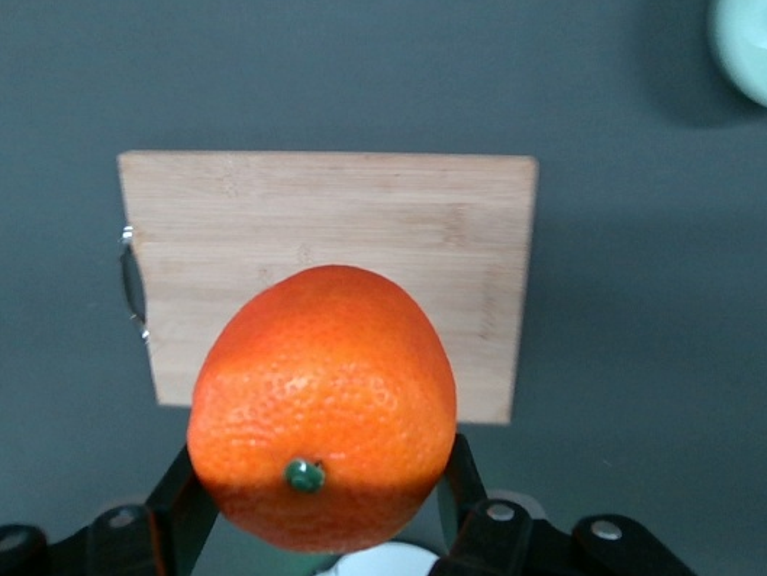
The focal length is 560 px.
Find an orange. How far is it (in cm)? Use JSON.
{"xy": [322, 421], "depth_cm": 11.7}
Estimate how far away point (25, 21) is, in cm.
43.2
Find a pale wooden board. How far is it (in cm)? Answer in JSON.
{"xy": [225, 222], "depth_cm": 46.1}
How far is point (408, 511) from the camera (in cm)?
12.9
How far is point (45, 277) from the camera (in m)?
0.511
